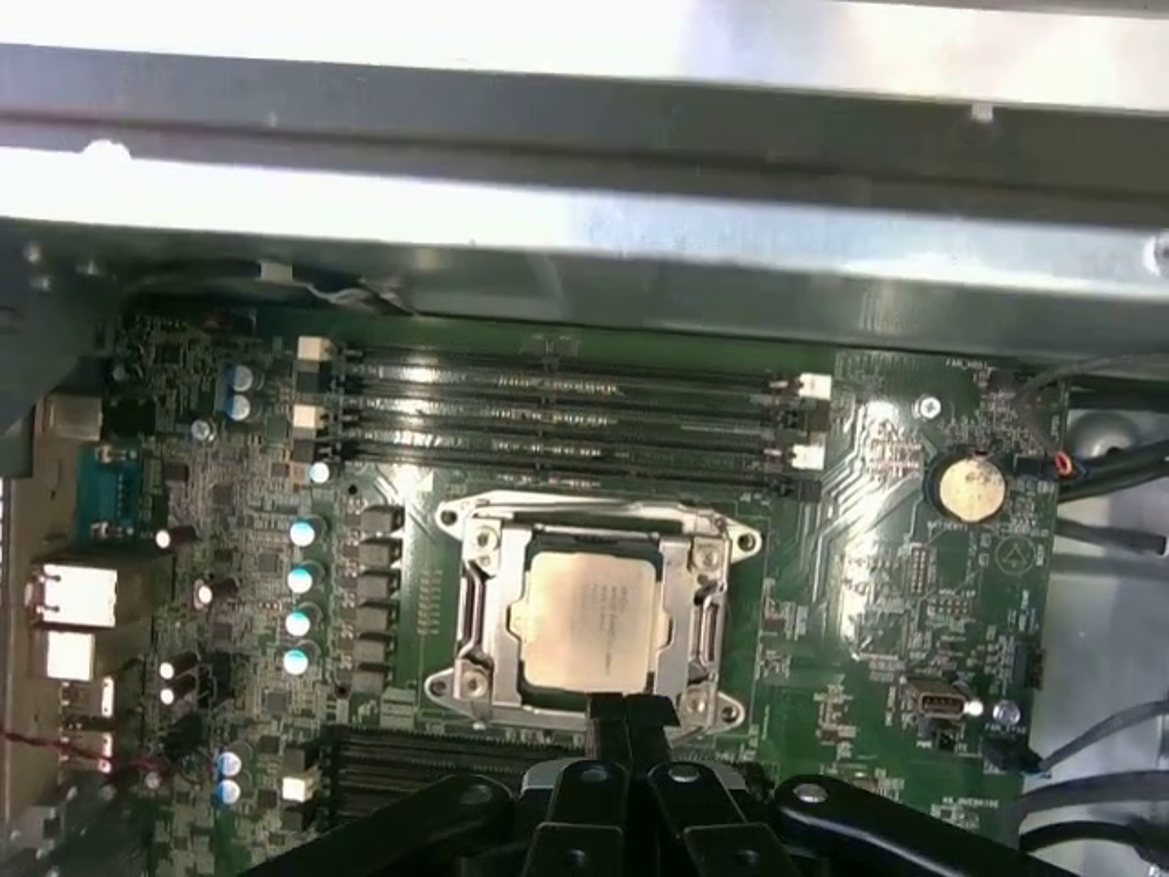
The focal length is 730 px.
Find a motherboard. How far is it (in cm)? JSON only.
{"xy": [375, 539], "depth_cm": 23.4}
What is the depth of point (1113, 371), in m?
0.238
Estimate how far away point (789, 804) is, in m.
0.107
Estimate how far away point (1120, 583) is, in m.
0.245
